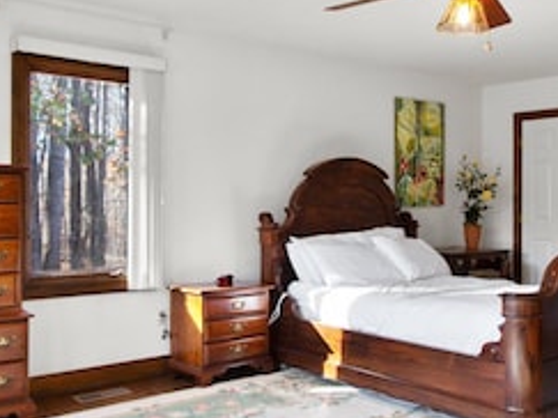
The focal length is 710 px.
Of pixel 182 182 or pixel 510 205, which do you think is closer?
pixel 182 182

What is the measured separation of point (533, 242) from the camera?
6787 mm

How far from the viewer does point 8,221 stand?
3.76m

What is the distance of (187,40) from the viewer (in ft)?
16.5

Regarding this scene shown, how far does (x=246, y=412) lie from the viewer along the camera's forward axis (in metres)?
4.02

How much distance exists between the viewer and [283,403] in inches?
166

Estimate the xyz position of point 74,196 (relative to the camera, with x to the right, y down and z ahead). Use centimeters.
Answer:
(-131, -8, 458)

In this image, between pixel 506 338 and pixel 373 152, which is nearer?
pixel 506 338

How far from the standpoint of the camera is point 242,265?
17.5ft

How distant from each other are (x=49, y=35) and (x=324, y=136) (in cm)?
235

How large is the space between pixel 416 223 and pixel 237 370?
7.32 ft

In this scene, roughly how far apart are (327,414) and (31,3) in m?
3.00

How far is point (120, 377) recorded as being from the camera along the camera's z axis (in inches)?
185

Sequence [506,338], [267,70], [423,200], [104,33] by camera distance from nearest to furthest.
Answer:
[506,338], [104,33], [267,70], [423,200]

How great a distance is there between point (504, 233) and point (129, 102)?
406 cm

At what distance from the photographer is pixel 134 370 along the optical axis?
4766mm

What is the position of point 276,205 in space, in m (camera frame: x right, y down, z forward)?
(-0.01, -0.03, 5.50)

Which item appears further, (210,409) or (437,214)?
(437,214)

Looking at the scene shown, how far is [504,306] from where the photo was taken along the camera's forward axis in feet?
11.4

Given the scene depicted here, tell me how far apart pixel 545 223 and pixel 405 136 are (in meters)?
1.61

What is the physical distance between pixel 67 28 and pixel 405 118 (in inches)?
125

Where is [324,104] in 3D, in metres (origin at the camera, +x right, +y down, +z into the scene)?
(0.38, -0.86, 5.84)

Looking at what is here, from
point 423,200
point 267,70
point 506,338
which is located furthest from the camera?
point 423,200
